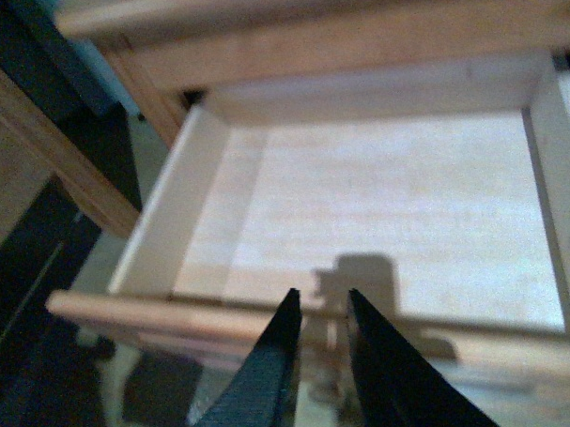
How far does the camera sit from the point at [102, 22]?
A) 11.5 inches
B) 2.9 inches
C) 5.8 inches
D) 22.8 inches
A
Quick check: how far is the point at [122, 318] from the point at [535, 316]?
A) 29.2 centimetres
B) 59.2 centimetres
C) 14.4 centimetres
A
